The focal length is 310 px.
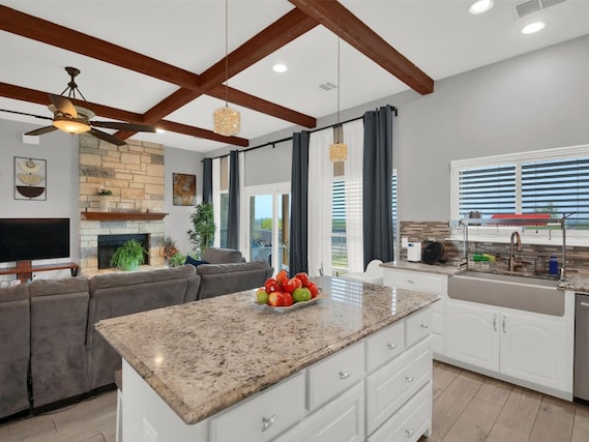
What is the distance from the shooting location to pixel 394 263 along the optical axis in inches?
142

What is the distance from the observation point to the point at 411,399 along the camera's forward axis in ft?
5.97

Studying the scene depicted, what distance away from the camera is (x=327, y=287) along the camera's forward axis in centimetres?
226

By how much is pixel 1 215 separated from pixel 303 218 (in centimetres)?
503

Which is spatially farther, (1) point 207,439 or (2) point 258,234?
(2) point 258,234

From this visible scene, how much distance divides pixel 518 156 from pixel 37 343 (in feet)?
14.7

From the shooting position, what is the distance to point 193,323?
4.90 ft

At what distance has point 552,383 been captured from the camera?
2489mm

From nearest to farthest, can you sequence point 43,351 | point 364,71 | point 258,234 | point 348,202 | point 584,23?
point 43,351 < point 584,23 < point 364,71 < point 348,202 < point 258,234

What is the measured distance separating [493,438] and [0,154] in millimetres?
7355

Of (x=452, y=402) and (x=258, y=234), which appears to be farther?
(x=258, y=234)

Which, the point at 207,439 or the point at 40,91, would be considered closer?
the point at 207,439

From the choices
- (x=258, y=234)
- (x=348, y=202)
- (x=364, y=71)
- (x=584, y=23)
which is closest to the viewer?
(x=584, y=23)

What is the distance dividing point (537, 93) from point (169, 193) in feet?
21.8

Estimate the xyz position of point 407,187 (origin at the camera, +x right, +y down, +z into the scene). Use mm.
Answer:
(1438, -424, 4049)

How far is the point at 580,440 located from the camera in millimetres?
2075

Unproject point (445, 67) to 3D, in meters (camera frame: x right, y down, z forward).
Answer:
(1.65, -1.67, 3.47)

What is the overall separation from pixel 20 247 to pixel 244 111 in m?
4.47

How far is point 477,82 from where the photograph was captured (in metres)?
3.48

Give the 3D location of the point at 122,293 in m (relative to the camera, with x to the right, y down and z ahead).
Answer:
(-1.37, 0.58, 2.48)

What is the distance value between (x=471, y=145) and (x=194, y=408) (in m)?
3.74

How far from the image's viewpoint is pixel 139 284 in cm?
257

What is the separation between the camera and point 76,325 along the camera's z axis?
231 cm
